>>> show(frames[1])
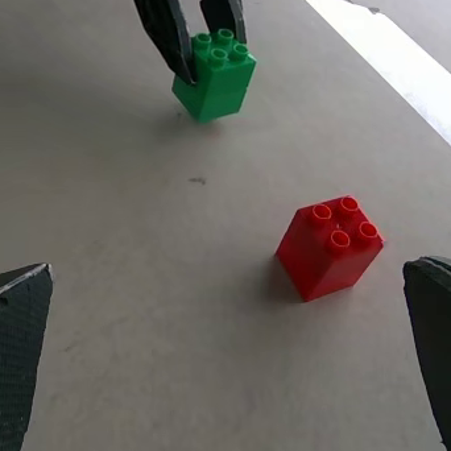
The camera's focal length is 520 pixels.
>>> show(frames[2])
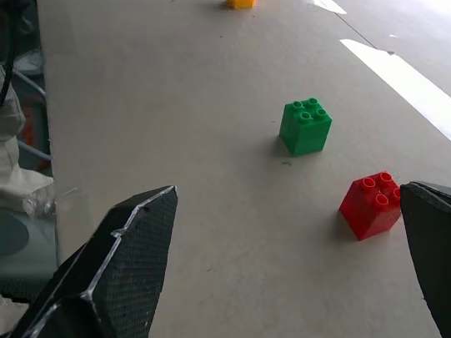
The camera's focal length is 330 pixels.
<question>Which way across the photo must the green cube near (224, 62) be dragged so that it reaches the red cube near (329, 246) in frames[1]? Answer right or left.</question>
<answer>right</answer>
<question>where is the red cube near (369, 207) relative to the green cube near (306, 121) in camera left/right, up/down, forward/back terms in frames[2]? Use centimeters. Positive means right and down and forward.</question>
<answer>(+3.7, +6.4, -4.5)</answer>
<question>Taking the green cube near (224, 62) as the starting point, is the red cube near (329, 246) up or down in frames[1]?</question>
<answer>down</answer>
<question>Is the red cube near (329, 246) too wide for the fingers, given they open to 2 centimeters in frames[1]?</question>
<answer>Yes.</answer>
